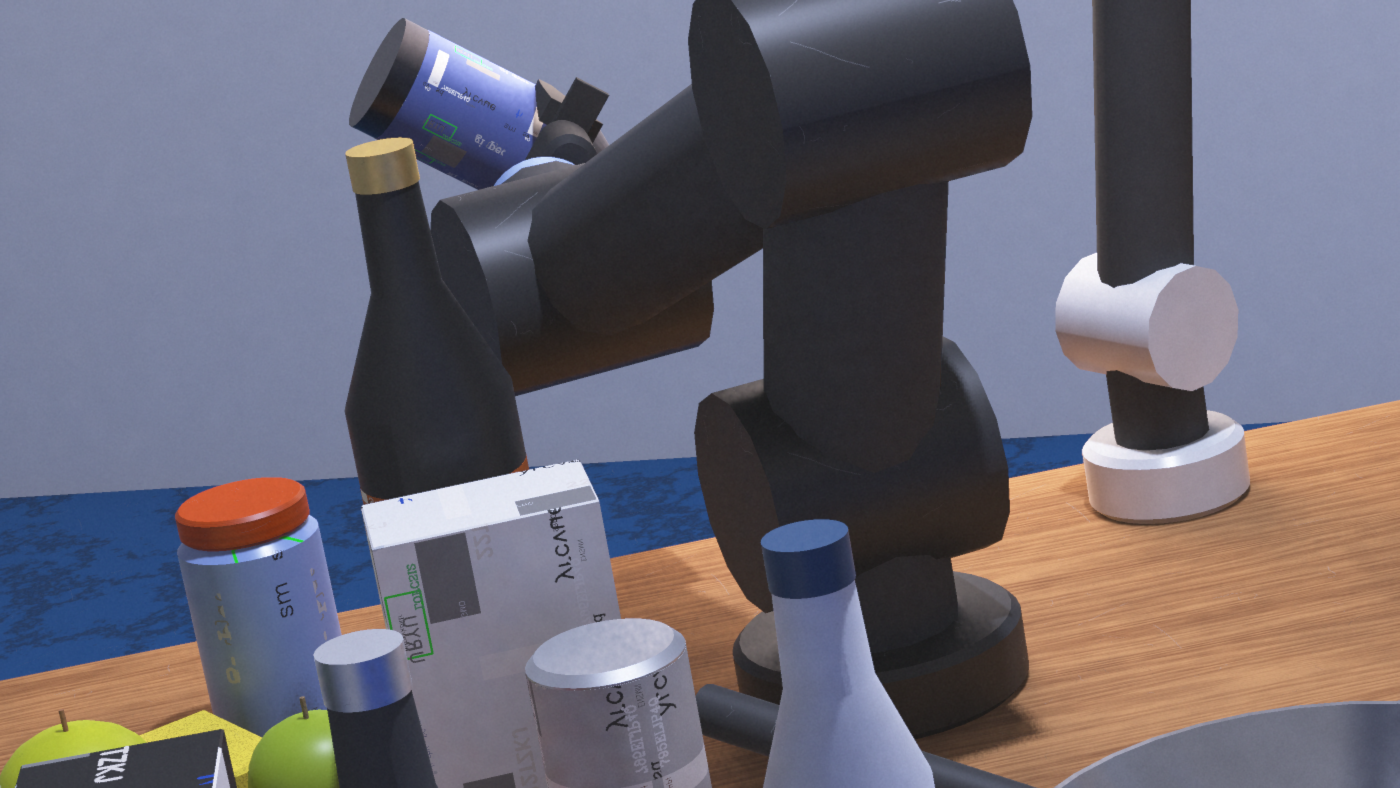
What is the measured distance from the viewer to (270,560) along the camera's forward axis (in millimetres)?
1717

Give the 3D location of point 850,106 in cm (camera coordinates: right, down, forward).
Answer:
(6.1, -11.7, 147.8)

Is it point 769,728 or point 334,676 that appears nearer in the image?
point 334,676

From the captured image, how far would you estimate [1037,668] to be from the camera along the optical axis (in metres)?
1.696

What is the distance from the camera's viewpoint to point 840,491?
161.4cm

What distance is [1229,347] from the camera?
1848 millimetres

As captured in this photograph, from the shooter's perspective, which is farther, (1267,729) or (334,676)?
(1267,729)

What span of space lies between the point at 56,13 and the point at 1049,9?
4.237 ft

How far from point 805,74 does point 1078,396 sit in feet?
9.737

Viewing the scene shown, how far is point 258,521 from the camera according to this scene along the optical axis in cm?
171.3

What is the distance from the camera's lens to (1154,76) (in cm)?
180.8

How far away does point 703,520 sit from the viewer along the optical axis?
171.34 inches

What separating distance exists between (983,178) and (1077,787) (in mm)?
2926

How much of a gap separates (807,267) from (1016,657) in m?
0.230

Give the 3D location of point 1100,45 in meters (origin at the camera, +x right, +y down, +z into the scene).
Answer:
(0.200, -0.174, 1.819)

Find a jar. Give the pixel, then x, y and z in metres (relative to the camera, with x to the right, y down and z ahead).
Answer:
(257,598), at (-0.209, 0.097, 1.719)

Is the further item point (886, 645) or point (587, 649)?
point (886, 645)

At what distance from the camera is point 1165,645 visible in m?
1.697
